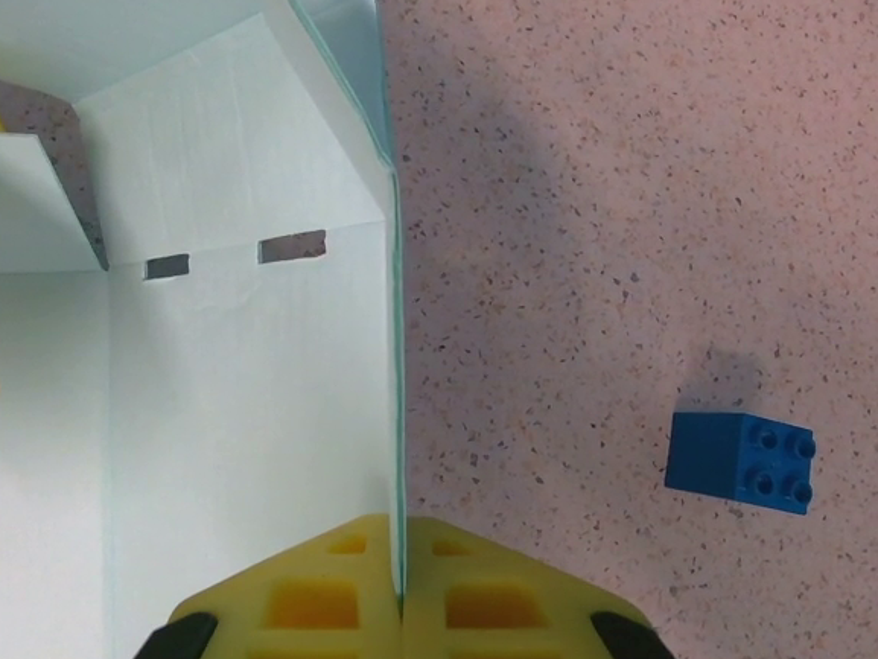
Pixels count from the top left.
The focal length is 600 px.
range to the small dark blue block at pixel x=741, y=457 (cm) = 21
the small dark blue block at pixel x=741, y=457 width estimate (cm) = 3
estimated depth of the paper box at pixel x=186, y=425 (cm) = 16
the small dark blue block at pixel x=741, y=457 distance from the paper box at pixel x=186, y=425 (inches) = 7
